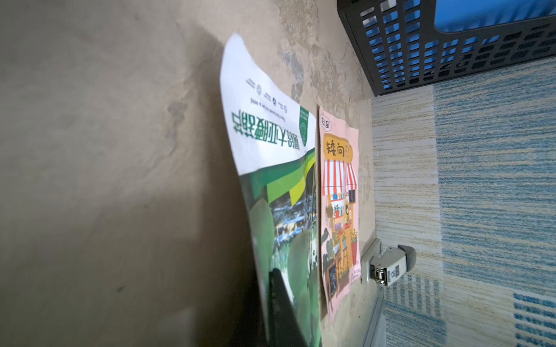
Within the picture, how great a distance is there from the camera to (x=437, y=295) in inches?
14.60

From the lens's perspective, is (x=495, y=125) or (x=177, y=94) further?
(x=495, y=125)

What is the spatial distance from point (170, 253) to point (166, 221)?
0.010m

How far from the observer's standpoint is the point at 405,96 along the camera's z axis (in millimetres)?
409

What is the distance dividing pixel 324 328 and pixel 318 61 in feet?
0.712

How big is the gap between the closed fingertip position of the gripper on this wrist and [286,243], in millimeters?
19

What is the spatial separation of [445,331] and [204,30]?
0.568 metres

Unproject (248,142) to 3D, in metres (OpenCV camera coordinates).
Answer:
(-0.009, -0.011, 0.084)

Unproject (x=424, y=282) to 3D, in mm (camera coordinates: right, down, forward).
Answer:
(307, 211, 383)

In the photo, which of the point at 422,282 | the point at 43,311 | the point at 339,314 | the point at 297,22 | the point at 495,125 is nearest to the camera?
the point at 43,311

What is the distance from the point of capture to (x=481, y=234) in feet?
1.104

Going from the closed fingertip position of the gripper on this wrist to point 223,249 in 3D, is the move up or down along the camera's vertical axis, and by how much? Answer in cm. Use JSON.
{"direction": "up", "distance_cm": 1.9}

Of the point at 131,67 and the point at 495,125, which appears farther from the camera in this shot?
the point at 495,125

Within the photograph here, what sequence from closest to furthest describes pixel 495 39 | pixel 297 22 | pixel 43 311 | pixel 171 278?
pixel 43 311, pixel 171 278, pixel 297 22, pixel 495 39

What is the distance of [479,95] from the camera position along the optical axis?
34.2 centimetres

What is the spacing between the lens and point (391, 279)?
0.850 feet

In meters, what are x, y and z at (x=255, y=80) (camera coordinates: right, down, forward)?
(-0.006, -0.040, 0.093)

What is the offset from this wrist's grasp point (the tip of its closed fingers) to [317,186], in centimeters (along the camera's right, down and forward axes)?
(4.0, -3.7, 6.5)

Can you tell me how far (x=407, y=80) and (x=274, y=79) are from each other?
368mm

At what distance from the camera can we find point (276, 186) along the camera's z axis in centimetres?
10.1

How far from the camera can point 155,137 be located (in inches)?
2.42

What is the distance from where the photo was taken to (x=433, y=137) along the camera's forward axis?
0.380 m

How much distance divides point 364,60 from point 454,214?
1.020 feet

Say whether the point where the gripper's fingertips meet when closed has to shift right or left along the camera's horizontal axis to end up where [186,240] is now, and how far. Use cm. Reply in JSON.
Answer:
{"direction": "left", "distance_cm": 2.9}

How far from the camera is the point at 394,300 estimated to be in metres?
0.414

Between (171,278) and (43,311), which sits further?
(171,278)

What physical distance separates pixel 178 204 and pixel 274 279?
0.165 ft
